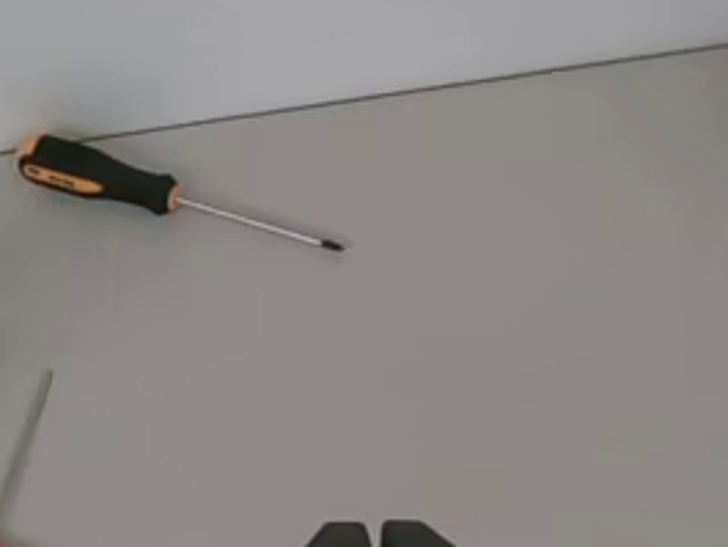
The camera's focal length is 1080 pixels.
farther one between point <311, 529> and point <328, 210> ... Point <328, 210>
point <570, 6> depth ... 24 in
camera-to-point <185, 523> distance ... 21 in
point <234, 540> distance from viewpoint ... 21 in
